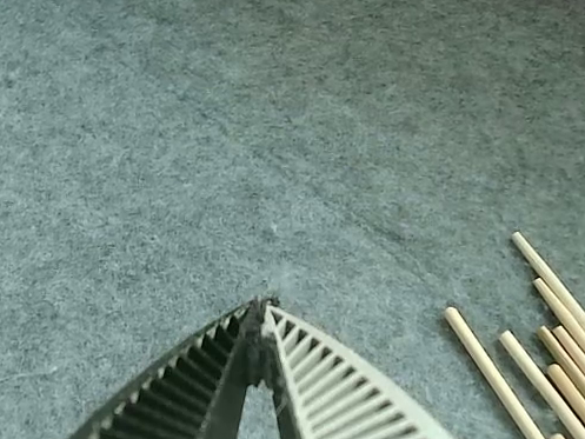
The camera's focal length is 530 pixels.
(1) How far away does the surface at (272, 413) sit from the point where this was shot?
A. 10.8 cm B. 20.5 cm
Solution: B. 20.5 cm
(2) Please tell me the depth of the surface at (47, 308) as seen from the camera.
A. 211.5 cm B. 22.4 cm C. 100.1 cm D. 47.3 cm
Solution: B. 22.4 cm
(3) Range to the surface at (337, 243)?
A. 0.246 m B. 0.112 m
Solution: A. 0.246 m
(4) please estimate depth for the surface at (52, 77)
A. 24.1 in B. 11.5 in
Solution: B. 11.5 in
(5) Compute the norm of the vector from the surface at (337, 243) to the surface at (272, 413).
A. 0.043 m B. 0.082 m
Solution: B. 0.082 m
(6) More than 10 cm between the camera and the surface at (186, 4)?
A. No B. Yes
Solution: B. Yes
